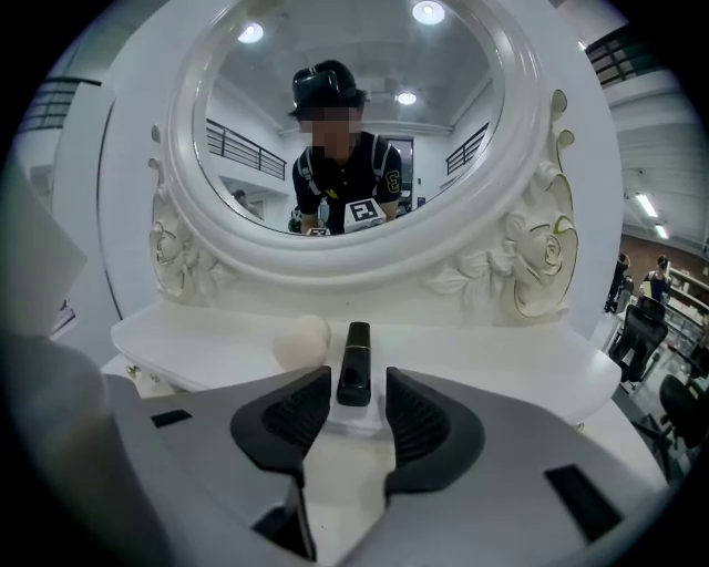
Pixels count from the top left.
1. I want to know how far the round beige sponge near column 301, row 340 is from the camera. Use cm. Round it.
About 11 centimeters from the camera.
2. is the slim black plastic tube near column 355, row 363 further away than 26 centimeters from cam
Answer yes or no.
no
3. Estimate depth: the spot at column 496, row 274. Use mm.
The depth is 150 millimeters.
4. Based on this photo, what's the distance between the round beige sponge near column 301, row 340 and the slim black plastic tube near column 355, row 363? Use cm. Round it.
roughly 4 centimeters
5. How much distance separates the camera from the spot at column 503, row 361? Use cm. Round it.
It's 12 centimeters away.
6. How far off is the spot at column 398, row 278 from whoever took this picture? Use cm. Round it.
Maybe 16 centimeters.
